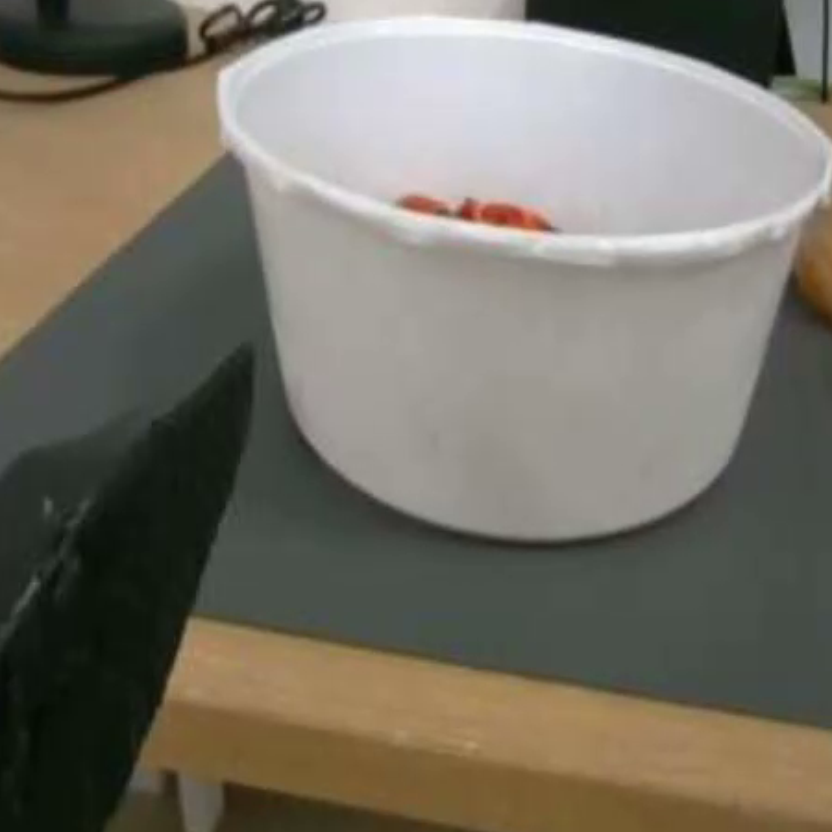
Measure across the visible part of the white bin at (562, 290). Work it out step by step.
Actual size: about 16.7 cm
Endpoints: (256, 224), (767, 335)
Size in the image = sqrt((767 - 256)^2 + (335 - 224)^2) = 523 px
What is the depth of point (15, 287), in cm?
38.9
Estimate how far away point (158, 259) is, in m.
0.42
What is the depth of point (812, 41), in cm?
281.8
